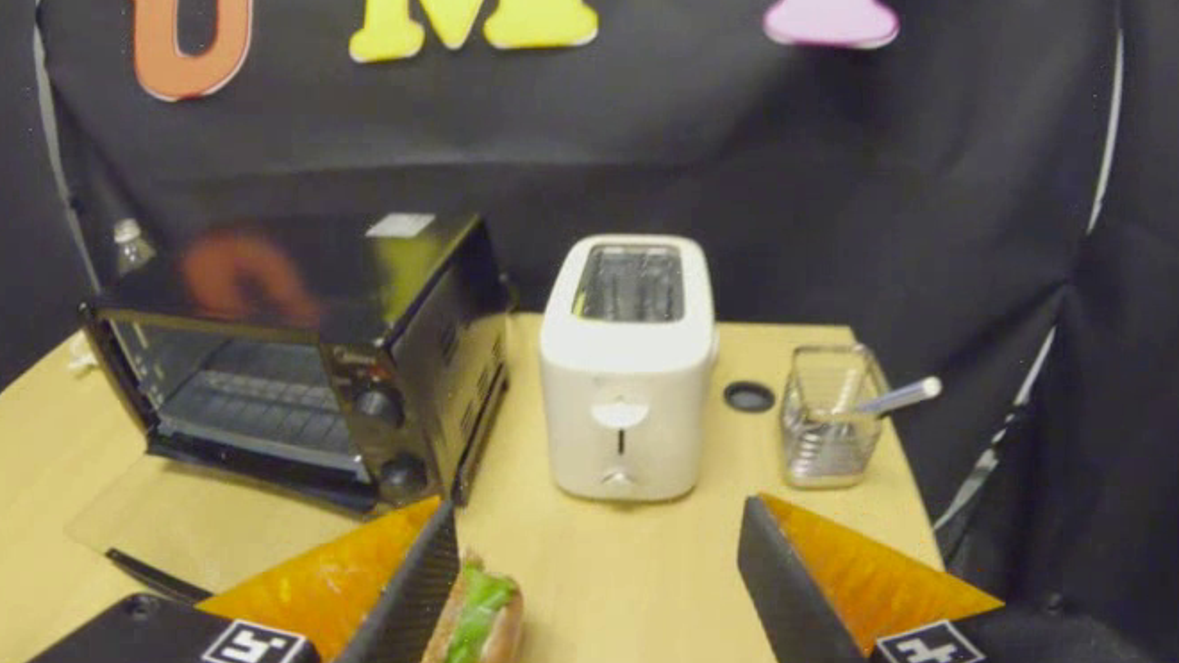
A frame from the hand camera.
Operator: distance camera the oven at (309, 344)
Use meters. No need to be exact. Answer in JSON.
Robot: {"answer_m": 0.34}
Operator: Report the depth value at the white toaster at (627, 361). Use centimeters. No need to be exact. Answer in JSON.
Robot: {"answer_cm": 38}
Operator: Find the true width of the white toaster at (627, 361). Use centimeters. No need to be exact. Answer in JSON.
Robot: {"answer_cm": 12}
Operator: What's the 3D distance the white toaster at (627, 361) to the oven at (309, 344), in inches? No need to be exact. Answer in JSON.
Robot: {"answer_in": 8}
